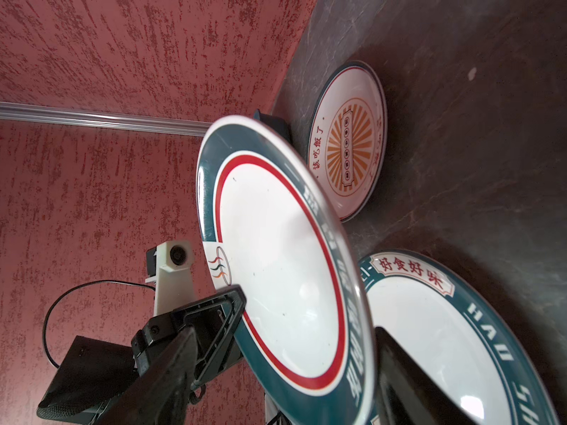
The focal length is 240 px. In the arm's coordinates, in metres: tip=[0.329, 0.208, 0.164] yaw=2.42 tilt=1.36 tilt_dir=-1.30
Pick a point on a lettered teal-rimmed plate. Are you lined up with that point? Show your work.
Lettered teal-rimmed plate: pixel (431, 310)
Going straight down, the gripper lands at: (538, 310)
Gap right in the picture ≈ -0.062 m
Gap up in the picture ≈ -0.017 m
Picture right, in the arm's axes = (cos(yaw), sin(yaw)) = (cos(2.42), sin(2.42)) = (-0.751, 0.661)
Picture up, in the arm's axes = (-sin(yaw), cos(yaw)) = (-0.661, -0.751)
Move = gap right * picture right + gap up * picture up = -0.062 * (-0.751, 0.661) + (-0.017) * (-0.661, -0.751) = (0.058, -0.028) m
Goal = tip + move = (0.329, 0.208) + (0.058, -0.028) = (0.387, 0.180) m
Length of the move = sqrt(0.058^2 + (-0.028)^2) = 0.064 m
Lined up (within 0.02 m)? 0.064 >= 0.02, so no
